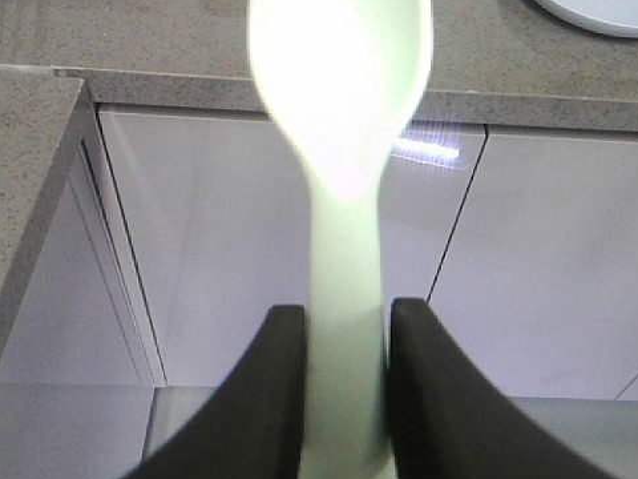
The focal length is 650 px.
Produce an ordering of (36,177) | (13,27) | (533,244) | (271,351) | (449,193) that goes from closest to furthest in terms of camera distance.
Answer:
(271,351)
(36,177)
(13,27)
(449,193)
(533,244)

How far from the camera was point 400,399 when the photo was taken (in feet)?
0.335

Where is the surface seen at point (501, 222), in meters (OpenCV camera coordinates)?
(0.227, -0.021, 0.807)

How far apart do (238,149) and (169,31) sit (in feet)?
0.460

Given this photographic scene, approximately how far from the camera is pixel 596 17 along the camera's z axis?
661 mm

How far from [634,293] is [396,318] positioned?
93.9 centimetres

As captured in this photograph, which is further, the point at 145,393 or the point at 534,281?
the point at 145,393

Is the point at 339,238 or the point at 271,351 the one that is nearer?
the point at 271,351

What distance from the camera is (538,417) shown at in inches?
52.71

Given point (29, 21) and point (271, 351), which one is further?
point (29, 21)

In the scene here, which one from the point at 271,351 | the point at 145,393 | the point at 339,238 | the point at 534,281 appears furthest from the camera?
the point at 145,393

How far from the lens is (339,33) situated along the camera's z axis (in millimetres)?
138

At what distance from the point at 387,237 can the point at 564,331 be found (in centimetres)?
39.9

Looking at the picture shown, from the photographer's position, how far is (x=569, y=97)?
2.063ft

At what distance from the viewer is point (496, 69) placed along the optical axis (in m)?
0.646

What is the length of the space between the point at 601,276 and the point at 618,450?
0.584 meters

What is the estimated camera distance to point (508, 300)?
3.145 feet

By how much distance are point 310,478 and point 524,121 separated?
0.591 meters

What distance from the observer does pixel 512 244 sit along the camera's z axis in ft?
2.769

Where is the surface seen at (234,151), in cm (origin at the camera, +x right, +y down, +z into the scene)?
(-9.2, -9.6, 70.7)

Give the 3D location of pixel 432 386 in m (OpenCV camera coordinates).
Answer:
(0.015, 0.019, 0.088)

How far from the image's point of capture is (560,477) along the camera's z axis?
69 mm

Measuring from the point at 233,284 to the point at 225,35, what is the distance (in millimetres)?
385
